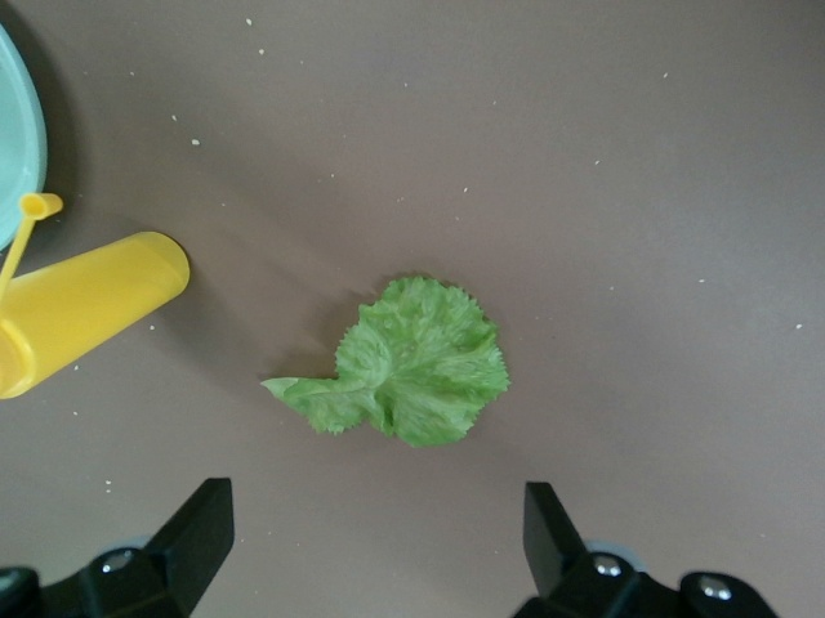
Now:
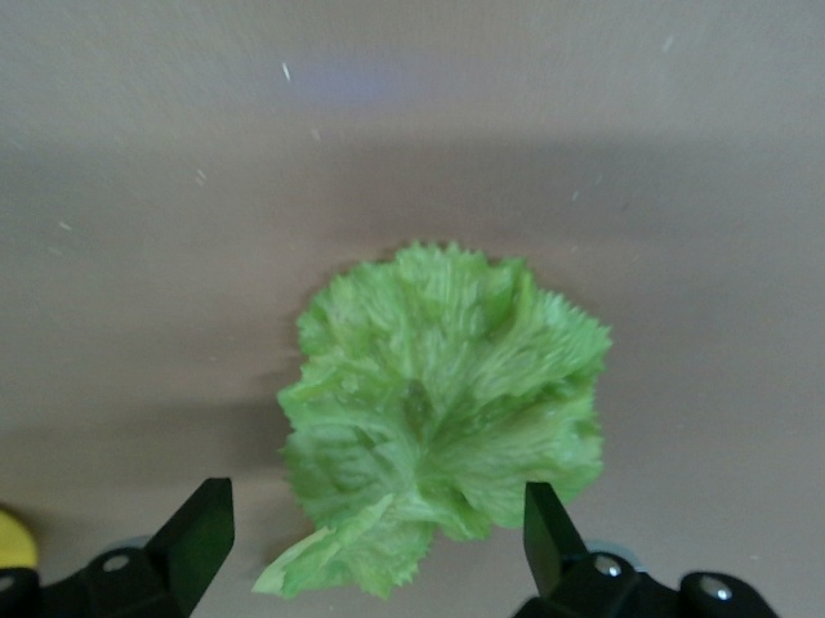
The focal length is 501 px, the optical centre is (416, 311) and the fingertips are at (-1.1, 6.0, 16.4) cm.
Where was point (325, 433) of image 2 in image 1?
[367, 335]
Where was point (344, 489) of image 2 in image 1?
[358, 364]
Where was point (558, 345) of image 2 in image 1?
[485, 371]
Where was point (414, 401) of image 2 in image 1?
[407, 351]
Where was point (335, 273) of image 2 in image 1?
[420, 275]
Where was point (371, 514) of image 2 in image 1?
[348, 386]
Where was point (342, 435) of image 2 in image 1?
[372, 341]
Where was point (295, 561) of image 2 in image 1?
[294, 385]
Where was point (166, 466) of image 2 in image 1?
[275, 299]
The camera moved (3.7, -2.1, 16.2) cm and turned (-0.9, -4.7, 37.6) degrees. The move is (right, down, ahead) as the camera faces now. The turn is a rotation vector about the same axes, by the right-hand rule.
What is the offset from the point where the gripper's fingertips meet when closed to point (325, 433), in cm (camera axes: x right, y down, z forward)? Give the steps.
In image 1: (367, 335)
Lens distortion: small
Without the rotation = (367, 335) rotated by (0.9, 4.7, -37.6) degrees = (428, 339)
Disparity in x = 428 − 325 = 103 px
Pixels from centre = 428 − 416 = 12 px
Depth = (focal length × move right − pixels from centre × move ahead) / disparity = (501 × 3.7 − 12 × 16.2) / 103 = (1853.7 − 194.4) / 103 = 1659.3 / 103 = 16.1 cm
Right of the camera = (x − centre x) × depth / focal length = (325 − 416) × 16.1 / 501 = -2.9 cm
Down from the camera = (y − centre y) × depth / focal length = (433 − 311) × 16.1 / 501 = 3.9 cm
Offset = (right, down, depth) − fingertips = (-2.9, 3.9, 16.1) − (-1.1, 6.0, 16.4) = (-1.8, -2.1, -0.3) cm
Is that point where the fingertips would close? no
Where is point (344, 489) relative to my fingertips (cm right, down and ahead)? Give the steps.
In image 1: (358, 364)
Lens distortion: small
Without the rotation = (358, 364) rotated by (0.9, 4.7, -37.6) degrees = (438, 368)
Disparity in y = 368 − 489 = -121 px
Pixels from centre = 368 − 311 = 57 px
Depth = (focal length × move down − pixels from centre × move ahead) / disparity = (501 × (-2.1) − 57 × 16.2) / (-121) = (-1052.1 − 923.4) / (-121) = -1975.5 / (-121) = 16.3 cm
Right of the camera = (x − centre x) × depth / focal length = (344 − 416) × 16.3 / 501 = -2.3 cm
Down from the camera = (y − centre y) × depth / focal length = (489 − 311) × 16.3 / 501 = 5.8 cm
Offset = (right, down, depth) − fingertips = (-2.3, 5.8, 16.3) − (-1.1, 6.0, 16.4) = (-1.2, -0.2, -0.1) cm
Is that point where the fingertips would close? yes
